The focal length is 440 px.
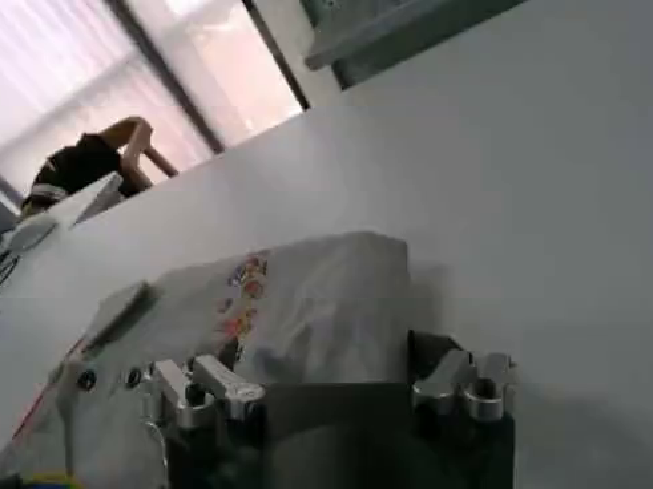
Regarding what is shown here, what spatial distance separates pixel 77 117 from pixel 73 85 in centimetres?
15.6

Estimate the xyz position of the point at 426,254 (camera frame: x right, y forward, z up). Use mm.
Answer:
(61, 271, -6)

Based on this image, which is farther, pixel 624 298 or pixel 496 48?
pixel 496 48

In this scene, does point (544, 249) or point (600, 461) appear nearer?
point (600, 461)

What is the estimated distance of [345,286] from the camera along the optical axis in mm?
225

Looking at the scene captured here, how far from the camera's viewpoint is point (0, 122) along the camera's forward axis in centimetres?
207.2

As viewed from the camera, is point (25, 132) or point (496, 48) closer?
point (496, 48)

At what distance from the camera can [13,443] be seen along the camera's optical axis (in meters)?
0.300

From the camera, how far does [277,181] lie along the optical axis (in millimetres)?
463

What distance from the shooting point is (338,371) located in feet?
0.637

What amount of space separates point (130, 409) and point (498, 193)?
0.265m

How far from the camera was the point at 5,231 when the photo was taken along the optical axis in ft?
3.372

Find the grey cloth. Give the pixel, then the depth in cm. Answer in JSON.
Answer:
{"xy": [310, 299], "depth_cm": 23.4}

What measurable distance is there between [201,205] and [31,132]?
2077 millimetres

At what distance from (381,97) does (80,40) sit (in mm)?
1782

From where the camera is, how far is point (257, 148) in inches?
22.57

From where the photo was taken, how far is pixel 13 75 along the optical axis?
1.903 m

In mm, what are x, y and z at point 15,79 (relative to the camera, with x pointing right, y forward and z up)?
(-1382, 1912, 734)
